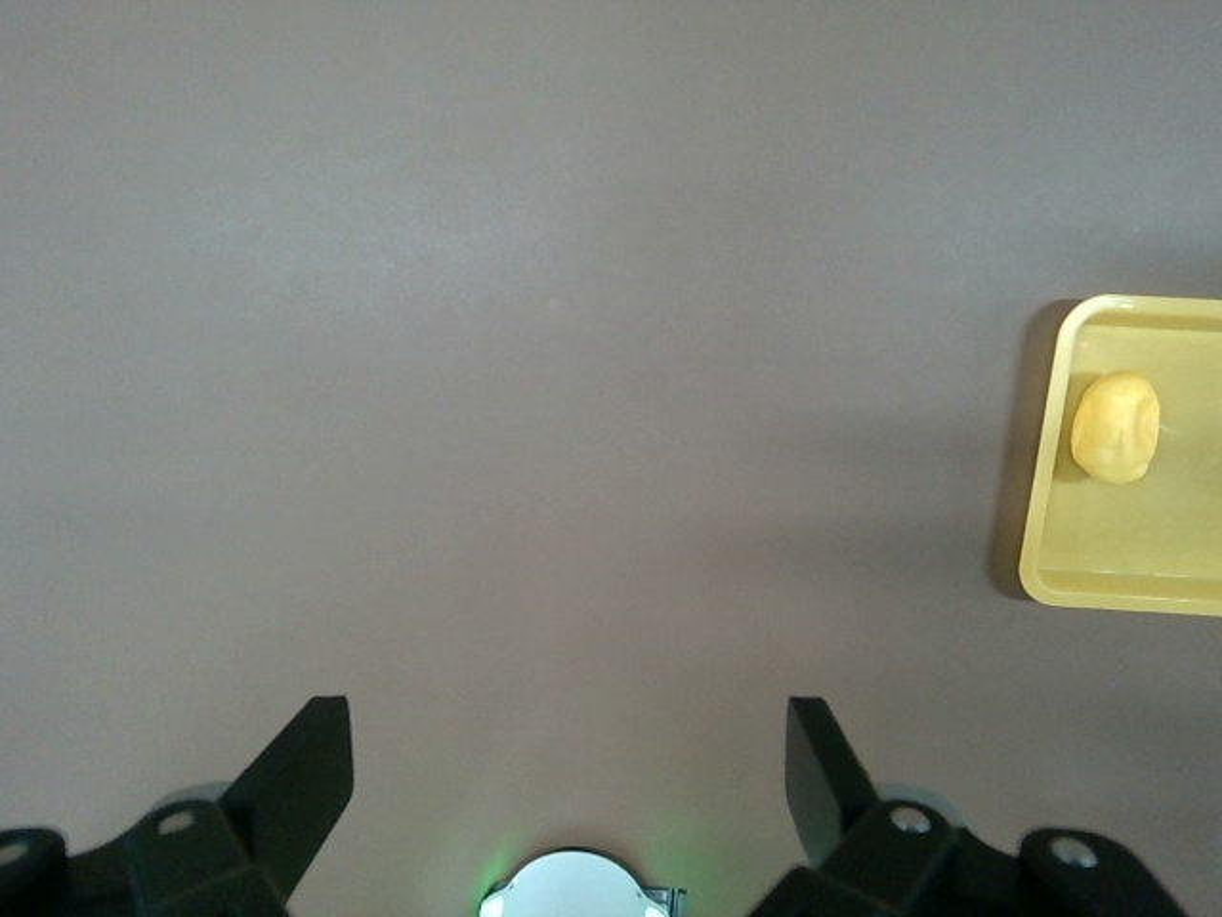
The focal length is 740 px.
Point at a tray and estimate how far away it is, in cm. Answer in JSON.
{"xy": [1135, 545], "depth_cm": 62.6}
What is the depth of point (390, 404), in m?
0.637
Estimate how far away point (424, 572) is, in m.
0.663
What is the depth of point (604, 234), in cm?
60.3
